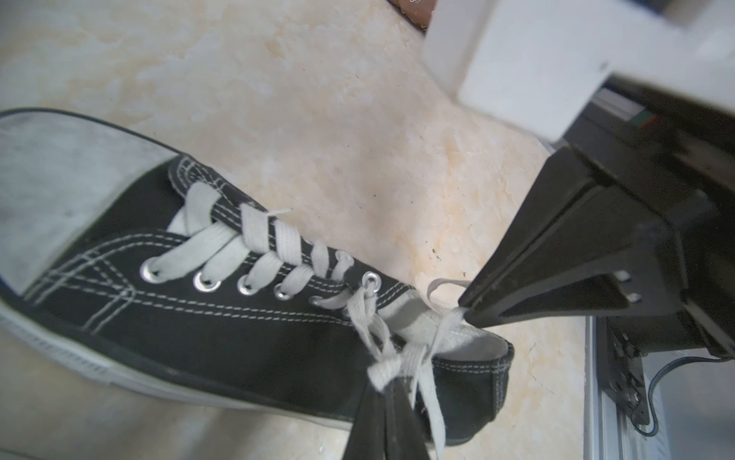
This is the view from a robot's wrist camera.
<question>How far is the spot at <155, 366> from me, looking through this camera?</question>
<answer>The camera is 3.4 in from the spot at <155, 366>.</answer>
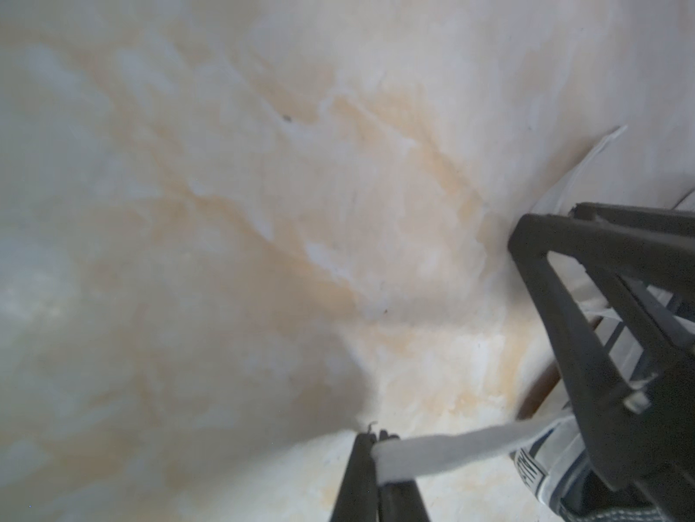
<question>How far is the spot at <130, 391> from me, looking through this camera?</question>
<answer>The camera is 2.6 in from the spot at <130, 391>.</answer>
